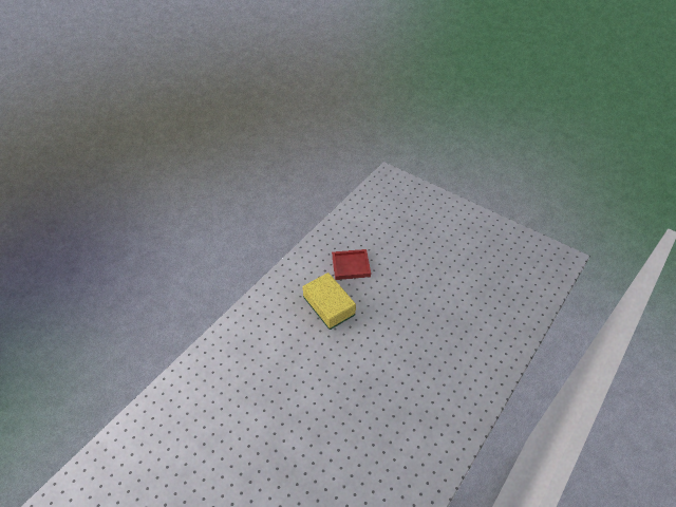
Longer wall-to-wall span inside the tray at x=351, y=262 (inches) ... 2.7
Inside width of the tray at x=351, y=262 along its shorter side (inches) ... 2.4
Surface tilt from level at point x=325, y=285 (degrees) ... 0
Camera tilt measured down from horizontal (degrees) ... 49
